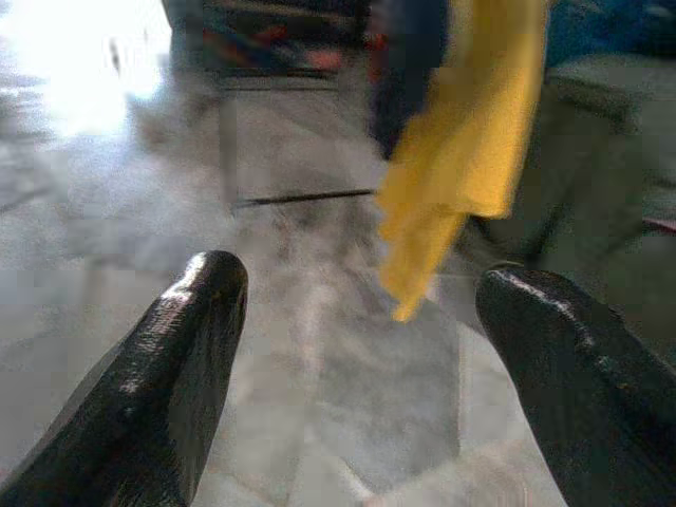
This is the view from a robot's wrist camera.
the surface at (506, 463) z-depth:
0.823 metres.
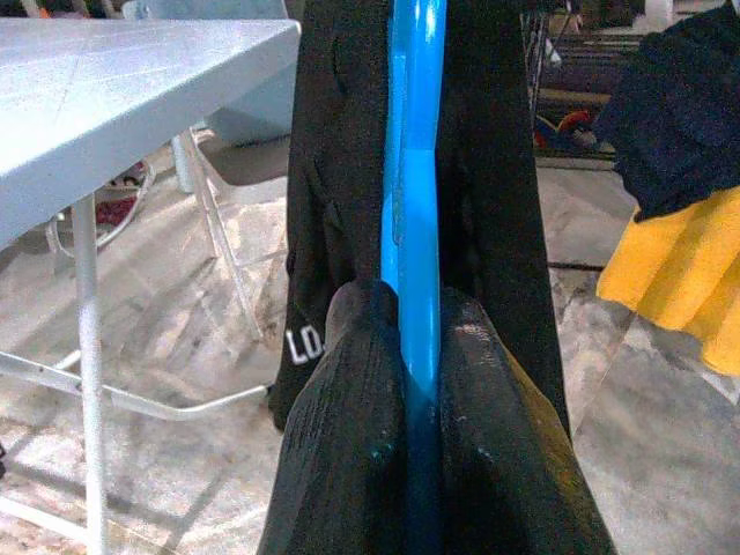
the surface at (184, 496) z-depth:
0.861 metres.
